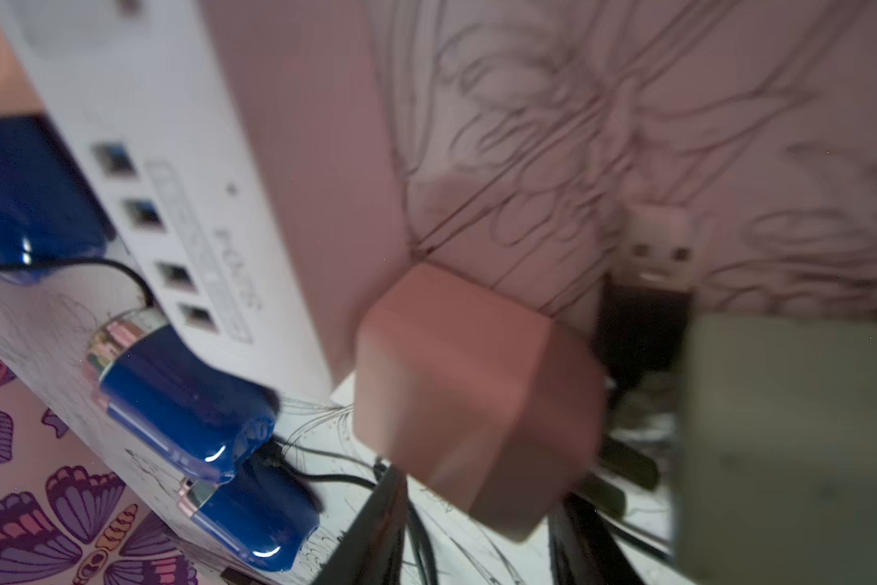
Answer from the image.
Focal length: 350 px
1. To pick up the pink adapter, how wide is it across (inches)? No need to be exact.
About 2 inches across.
